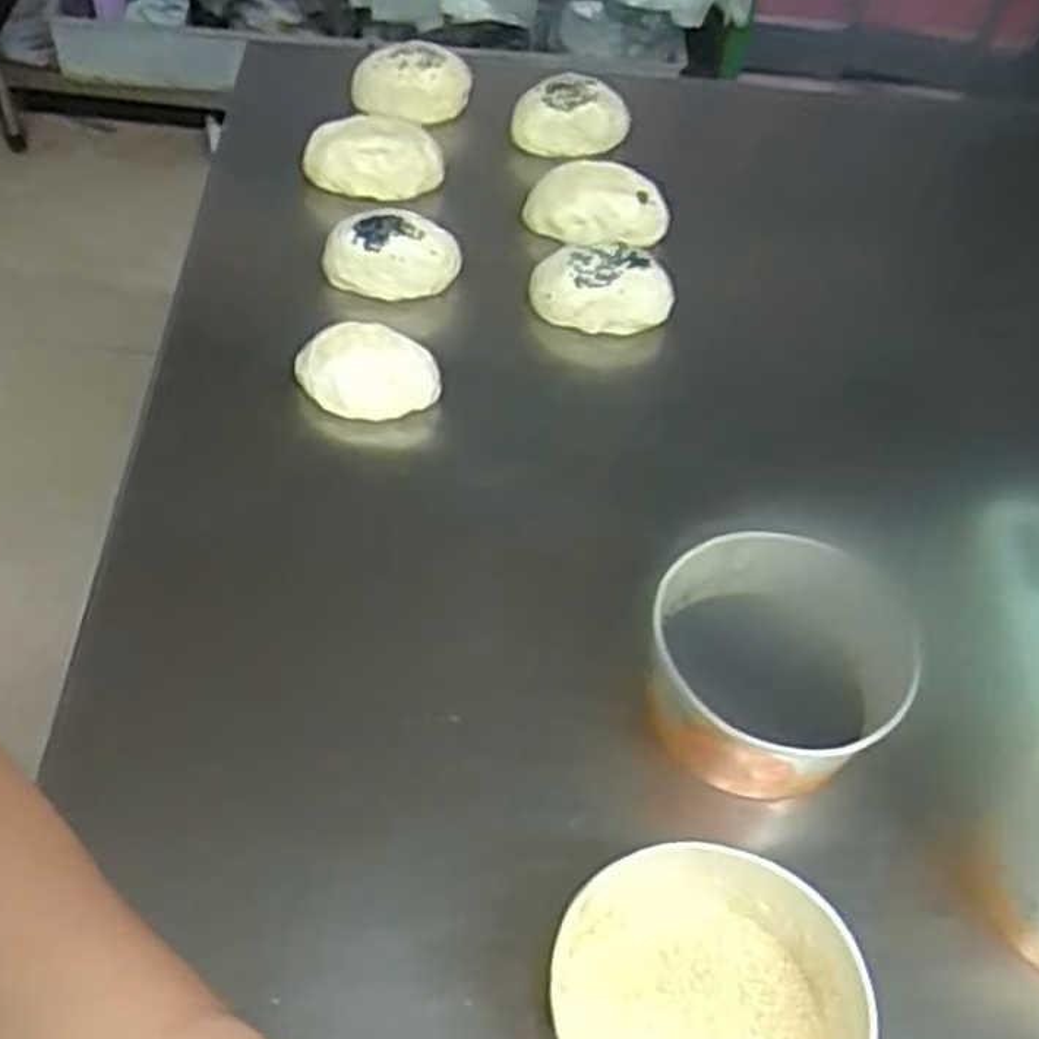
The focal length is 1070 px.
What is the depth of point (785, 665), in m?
0.522
